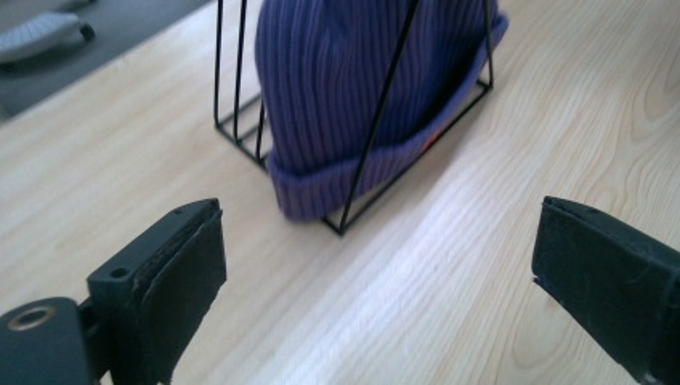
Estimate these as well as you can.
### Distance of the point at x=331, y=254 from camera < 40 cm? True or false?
true

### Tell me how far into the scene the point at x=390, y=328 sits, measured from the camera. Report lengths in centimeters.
21.1 cm

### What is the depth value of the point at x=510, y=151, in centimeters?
27.1 cm

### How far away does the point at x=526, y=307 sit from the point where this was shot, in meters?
0.210 m

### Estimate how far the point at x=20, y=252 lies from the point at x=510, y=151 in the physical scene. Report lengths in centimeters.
38.2 cm

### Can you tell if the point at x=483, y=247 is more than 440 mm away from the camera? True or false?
false

